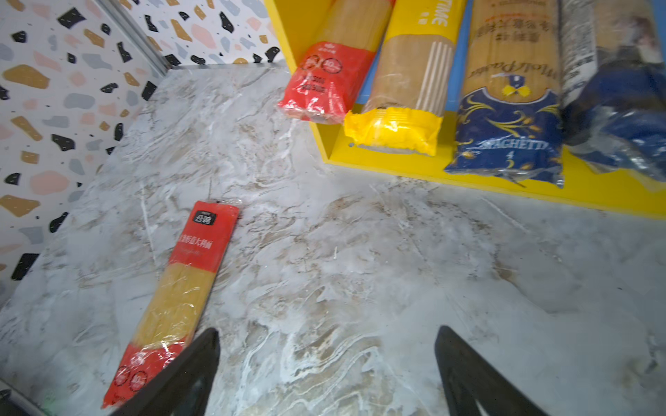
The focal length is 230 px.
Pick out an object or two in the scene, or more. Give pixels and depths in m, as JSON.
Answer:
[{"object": "shelf", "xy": [594, 196], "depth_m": 0.293}]

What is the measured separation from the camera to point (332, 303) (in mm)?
319

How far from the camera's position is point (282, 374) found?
297 millimetres

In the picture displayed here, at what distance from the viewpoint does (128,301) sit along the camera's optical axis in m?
0.393

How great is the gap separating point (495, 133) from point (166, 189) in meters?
0.554

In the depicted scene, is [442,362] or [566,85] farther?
[566,85]

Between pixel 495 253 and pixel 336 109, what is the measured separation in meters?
0.263

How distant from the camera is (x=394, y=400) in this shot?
0.261m

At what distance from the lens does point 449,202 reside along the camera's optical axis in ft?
1.117

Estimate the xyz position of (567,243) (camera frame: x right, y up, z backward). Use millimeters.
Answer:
(295, -43, -287)

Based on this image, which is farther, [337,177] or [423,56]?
[337,177]

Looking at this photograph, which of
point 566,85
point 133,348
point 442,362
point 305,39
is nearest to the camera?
point 442,362

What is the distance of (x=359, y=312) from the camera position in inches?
12.09

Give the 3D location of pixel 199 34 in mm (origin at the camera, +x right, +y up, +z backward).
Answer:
(-332, 418, -604)

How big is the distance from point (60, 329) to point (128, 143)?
0.391 metres

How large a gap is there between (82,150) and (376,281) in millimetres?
763

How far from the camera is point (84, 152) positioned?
58.6 cm

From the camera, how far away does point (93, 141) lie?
1.967 ft
